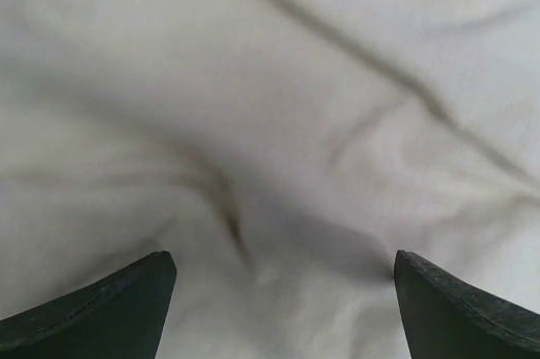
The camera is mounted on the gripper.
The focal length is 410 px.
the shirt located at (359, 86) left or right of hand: right
